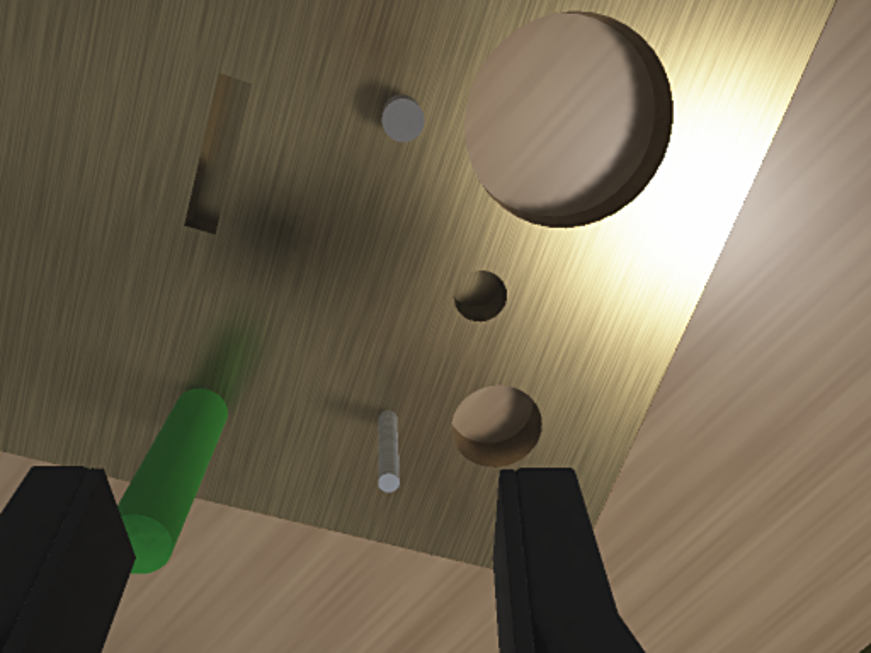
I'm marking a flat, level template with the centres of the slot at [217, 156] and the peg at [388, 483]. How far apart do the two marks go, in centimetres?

8.6 centimetres

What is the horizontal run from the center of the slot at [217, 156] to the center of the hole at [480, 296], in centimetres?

7.8 centimetres

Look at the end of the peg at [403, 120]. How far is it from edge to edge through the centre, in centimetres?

1.0 centimetres

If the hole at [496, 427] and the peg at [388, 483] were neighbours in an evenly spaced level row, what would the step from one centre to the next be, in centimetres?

3.2 centimetres

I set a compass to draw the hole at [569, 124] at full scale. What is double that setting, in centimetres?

5.4 centimetres

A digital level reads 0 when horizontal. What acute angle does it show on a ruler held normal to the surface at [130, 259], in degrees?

90°

